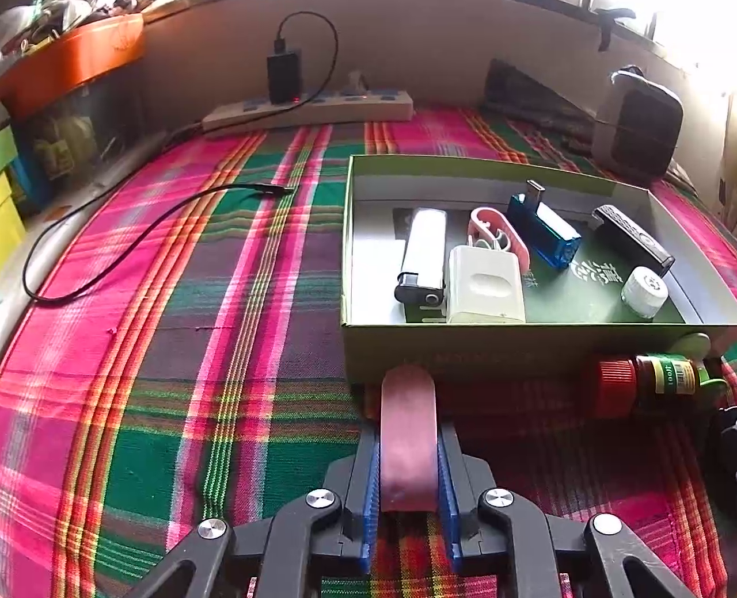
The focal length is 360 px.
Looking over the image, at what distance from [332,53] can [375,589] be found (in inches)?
21.71

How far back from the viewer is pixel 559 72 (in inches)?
16.02

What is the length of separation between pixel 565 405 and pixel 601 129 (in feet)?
1.17

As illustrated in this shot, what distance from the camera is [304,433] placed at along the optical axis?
0.12 metres

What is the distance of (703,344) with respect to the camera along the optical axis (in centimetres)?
11.4

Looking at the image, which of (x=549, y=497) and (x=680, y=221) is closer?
(x=549, y=497)

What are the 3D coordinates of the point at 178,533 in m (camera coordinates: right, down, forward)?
(-0.073, 0.082, 0.095)

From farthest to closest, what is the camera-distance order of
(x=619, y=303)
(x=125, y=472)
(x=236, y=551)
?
(x=619, y=303) → (x=125, y=472) → (x=236, y=551)

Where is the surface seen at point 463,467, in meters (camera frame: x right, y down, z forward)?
(0.025, 0.045, 0.085)

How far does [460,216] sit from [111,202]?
0.33 metres

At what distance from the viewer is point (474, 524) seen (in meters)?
0.07

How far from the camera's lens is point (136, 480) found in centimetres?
10.8

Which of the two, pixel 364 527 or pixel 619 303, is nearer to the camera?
pixel 364 527

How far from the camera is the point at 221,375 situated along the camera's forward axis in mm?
144

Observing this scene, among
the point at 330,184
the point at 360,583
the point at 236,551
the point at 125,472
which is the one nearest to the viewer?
the point at 236,551

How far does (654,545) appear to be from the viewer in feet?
0.26

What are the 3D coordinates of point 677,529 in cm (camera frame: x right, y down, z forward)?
(12.9, 9.4, 8.1)

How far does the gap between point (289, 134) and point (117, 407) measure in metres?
0.33

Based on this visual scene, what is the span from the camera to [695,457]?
103 millimetres

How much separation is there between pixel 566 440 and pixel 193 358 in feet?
0.55

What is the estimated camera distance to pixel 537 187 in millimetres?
193

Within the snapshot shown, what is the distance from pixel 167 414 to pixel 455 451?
119 millimetres

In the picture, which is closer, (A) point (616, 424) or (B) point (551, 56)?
(A) point (616, 424)
